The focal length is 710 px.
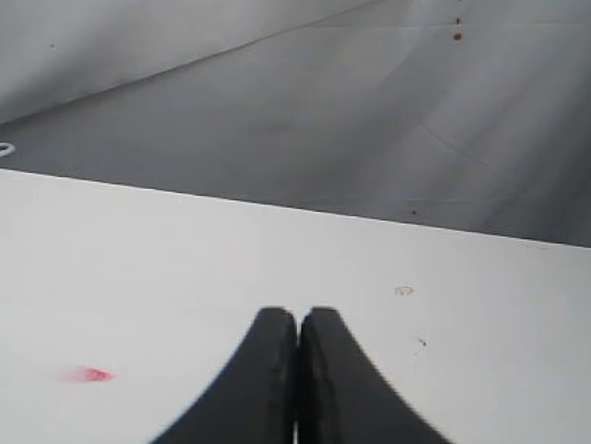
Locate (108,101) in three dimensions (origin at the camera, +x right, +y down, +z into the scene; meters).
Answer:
(-0.256, -0.165, 0.969)

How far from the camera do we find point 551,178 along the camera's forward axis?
3.098 ft

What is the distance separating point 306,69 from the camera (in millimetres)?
922

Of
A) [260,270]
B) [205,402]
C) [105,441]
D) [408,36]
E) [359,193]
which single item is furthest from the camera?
[359,193]

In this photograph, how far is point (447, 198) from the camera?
976mm

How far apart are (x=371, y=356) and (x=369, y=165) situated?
511 mm

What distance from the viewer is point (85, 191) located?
70.1 cm

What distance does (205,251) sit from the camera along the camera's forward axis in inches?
23.90

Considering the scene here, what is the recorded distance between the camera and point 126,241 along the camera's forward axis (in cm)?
61.2

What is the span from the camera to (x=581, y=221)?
0.965 m

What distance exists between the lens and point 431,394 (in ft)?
1.510

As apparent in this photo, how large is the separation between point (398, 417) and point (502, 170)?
0.910 meters

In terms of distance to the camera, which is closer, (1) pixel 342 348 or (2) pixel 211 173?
(1) pixel 342 348

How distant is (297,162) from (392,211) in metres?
0.150

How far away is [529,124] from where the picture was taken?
91.9 centimetres

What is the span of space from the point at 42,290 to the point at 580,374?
38.8 cm

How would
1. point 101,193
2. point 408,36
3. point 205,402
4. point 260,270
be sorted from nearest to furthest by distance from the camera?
point 205,402
point 260,270
point 101,193
point 408,36

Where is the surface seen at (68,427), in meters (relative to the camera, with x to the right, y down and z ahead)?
(-0.128, 0.116, 0.408)

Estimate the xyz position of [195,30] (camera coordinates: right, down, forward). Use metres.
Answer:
(-0.130, -0.248, 0.914)

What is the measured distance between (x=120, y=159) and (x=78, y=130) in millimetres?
69

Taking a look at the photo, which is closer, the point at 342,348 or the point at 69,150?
the point at 342,348

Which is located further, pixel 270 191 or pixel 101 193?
pixel 270 191

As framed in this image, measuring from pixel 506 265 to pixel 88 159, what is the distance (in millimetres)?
628
